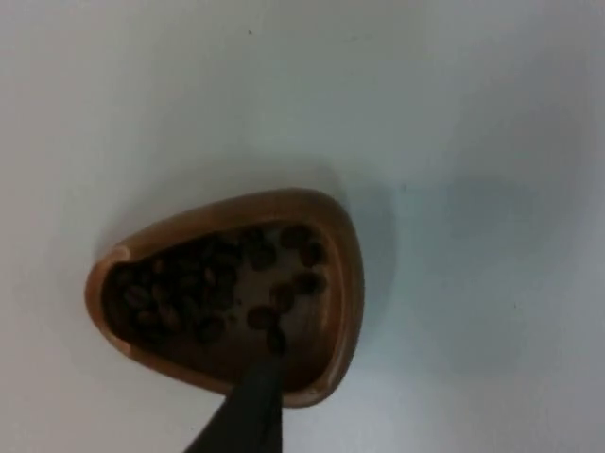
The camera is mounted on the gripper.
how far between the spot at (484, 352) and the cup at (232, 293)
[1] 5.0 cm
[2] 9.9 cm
2
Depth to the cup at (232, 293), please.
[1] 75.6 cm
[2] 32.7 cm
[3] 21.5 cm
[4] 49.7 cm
3
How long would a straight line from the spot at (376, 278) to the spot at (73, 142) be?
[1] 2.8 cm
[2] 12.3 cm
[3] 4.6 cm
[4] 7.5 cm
2
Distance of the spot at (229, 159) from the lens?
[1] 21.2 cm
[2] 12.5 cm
1
